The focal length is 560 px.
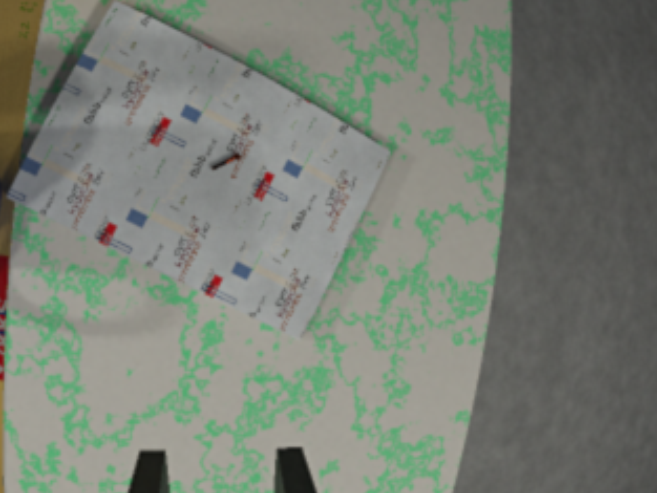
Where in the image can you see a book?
(164,185)

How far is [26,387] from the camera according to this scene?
0.337m

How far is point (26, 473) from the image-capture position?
0.336 meters

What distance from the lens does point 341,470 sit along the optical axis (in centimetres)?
42.4

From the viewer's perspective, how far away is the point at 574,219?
4.937 feet

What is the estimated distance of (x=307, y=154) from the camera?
1.292 feet

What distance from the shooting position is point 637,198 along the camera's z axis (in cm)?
161.1

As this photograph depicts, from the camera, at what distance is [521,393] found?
1.459 meters
